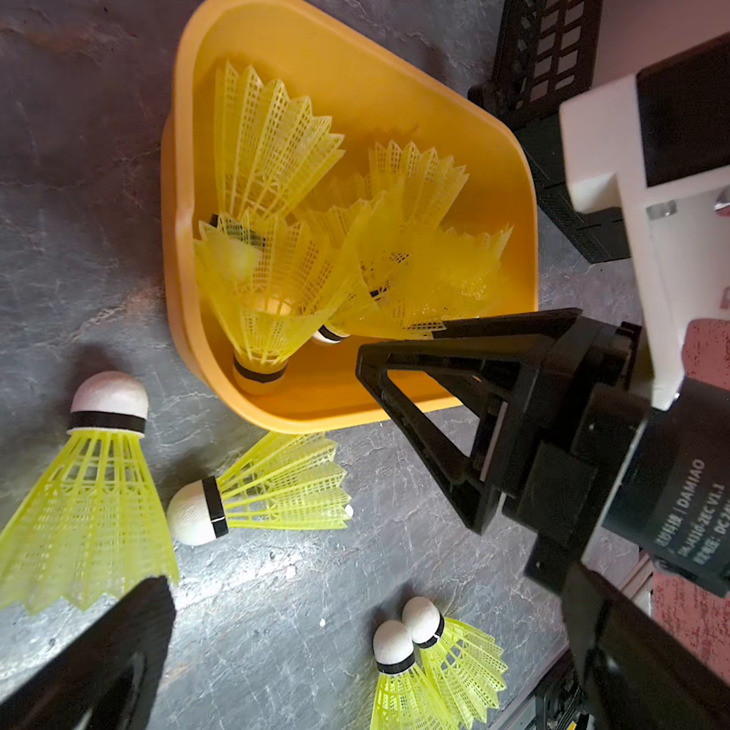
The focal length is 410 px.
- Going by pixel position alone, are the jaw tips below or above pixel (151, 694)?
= Above
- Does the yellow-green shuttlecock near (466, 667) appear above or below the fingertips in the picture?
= Below
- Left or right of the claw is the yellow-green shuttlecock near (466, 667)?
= right
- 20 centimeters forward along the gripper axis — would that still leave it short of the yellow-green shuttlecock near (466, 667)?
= No
